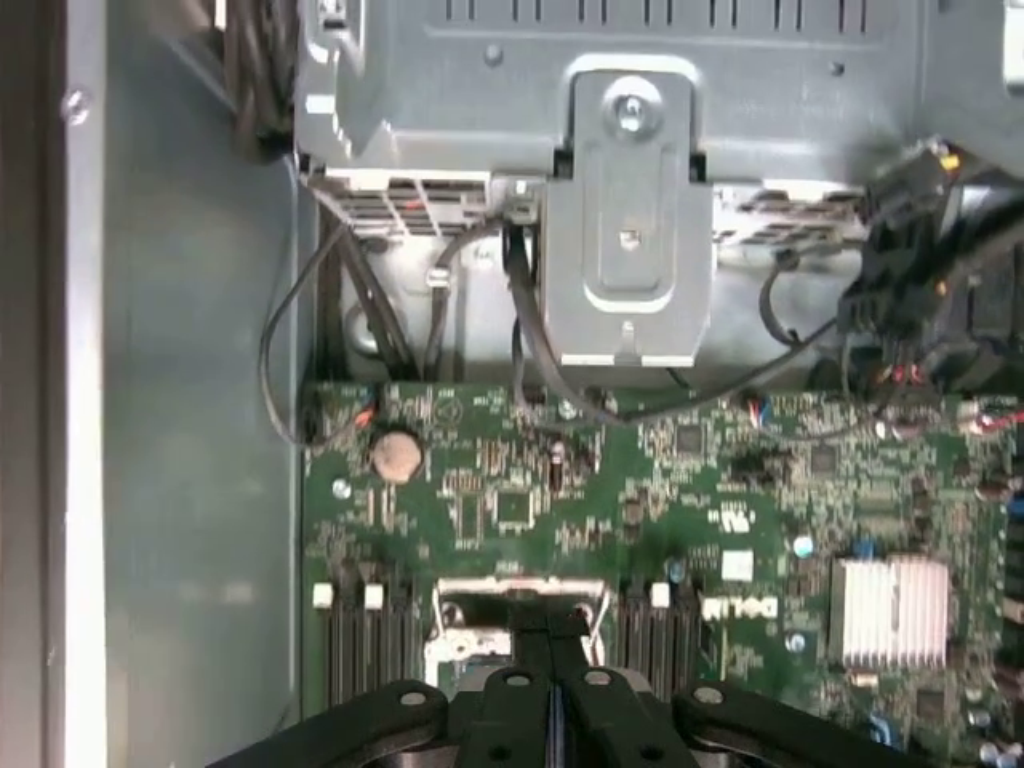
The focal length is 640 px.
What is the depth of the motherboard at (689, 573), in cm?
27.8
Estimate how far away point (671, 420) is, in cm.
27.0
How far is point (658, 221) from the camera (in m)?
0.184
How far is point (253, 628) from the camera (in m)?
0.223
